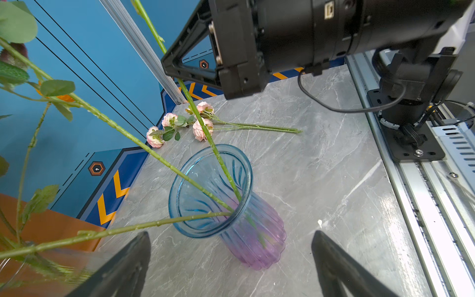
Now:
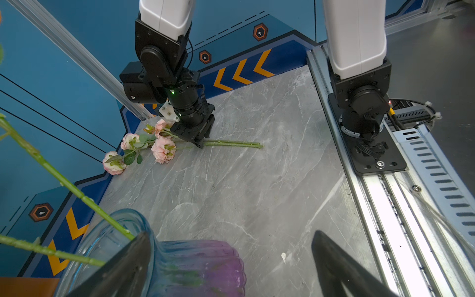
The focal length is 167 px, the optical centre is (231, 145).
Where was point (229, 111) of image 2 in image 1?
[266, 100]
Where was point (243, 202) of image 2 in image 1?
[280, 177]
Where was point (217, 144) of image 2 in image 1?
[254, 128]
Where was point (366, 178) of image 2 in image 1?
[403, 165]
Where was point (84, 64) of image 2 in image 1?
[138, 47]
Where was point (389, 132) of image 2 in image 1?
[429, 126]
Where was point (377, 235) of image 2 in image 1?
[411, 212]
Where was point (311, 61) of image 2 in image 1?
[349, 61]
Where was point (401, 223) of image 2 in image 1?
[436, 205]
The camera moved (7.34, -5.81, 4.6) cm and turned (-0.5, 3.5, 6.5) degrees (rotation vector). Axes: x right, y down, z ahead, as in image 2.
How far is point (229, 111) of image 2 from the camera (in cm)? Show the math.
In image 1: (266, 100)
Lens distortion: small
Without the rotation = (266, 100) rotated by (0.5, -3.5, -6.5) degrees = (250, 96)
Shift in x = 250 − 229 = 21 px
Pixels from centre = 250 − 231 = 19 px
Depth = (focal length × move right − pixels from centre × move ahead) / shift = (167 × 7.34 − 19 × 4.6) / 21 = (1225.78 − 87.4) / 21 = 1138.38 / 21 = 54.2 cm
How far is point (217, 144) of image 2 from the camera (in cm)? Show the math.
In image 1: (254, 128)
Lens distortion: small
Without the rotation = (254, 128) rotated by (0.5, -3.5, -6.5) degrees = (242, 125)
Shift in x = 242 − 217 = 25 px
Pixels from centre = 242 − 231 = 11 px
Depth = (focal length × move right − pixels from centre × move ahead) / shift = (167 × 7.34 − 11 × 4.6) / 25 = (1225.78 − 50.6) / 25 = 1175.18 / 25 = 47.0 cm
